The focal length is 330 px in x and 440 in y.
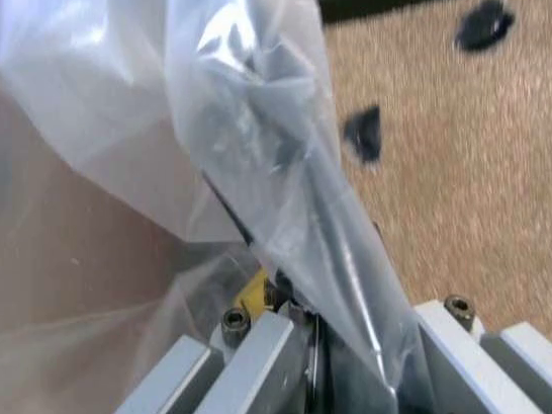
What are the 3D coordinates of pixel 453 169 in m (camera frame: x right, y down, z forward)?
(0.189, -0.030, 0.343)

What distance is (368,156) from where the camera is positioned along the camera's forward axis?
1.265 feet

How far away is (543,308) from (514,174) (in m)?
0.098

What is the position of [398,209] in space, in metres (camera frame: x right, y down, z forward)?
(0.136, 0.002, 0.358)

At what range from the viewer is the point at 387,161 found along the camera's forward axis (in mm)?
375

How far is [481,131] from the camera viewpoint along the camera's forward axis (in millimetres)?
339

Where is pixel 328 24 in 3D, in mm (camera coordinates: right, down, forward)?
(70, -182, 437)

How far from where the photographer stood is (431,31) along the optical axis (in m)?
0.380

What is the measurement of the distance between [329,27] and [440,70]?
151 mm

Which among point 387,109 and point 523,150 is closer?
point 523,150

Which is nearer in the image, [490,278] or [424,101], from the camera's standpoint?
[490,278]

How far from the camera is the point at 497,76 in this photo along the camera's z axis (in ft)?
1.122

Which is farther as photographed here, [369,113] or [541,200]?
[369,113]

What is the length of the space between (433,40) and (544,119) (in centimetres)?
13.1

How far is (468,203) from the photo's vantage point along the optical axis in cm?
32.9

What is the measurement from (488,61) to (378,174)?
0.147m

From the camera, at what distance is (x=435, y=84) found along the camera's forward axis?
0.368m

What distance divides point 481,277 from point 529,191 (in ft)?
0.257

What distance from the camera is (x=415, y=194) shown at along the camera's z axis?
354 millimetres

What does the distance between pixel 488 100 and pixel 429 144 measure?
0.222 ft

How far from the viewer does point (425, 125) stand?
14.35 inches
